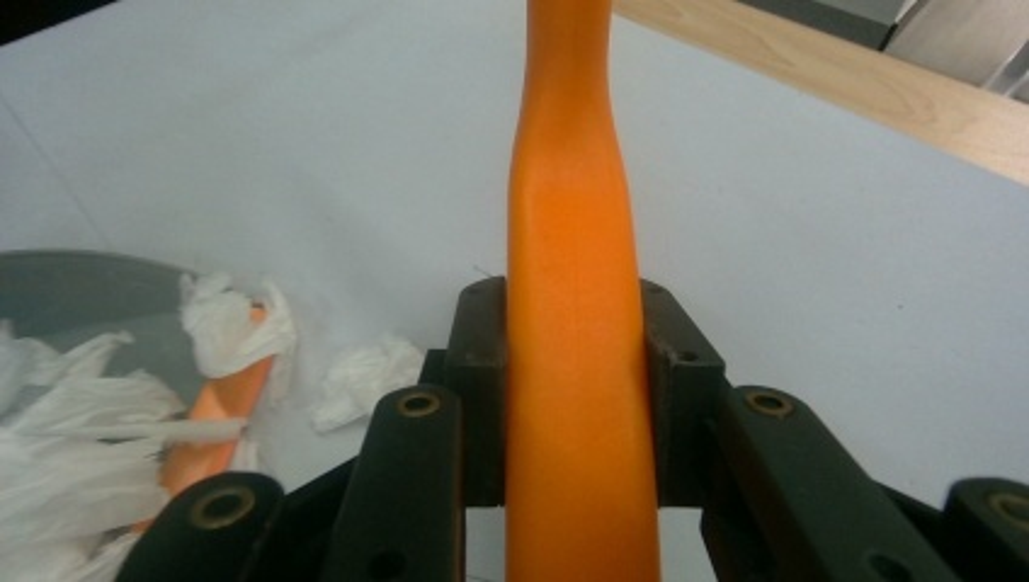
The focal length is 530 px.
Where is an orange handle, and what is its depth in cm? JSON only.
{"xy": [581, 454], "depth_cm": 7.7}
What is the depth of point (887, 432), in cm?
17.3
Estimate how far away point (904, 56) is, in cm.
135.9
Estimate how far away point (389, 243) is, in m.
0.23
